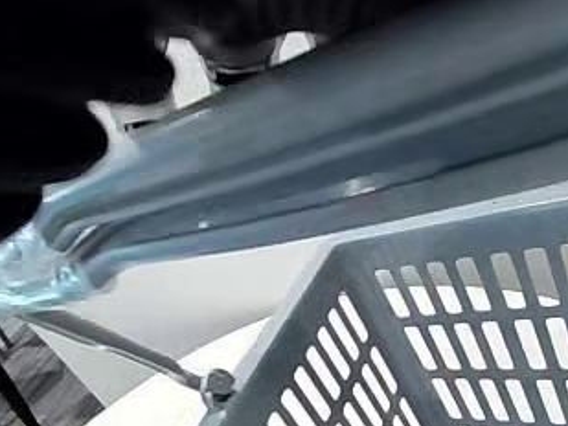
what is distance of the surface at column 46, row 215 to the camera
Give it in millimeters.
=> 89 mm
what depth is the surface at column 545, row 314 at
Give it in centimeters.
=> 25.6 cm
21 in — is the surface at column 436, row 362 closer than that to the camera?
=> Yes
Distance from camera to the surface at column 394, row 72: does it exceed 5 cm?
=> Yes
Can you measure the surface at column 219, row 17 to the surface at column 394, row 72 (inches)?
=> 0.8 in
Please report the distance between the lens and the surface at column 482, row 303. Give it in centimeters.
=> 31.8 cm
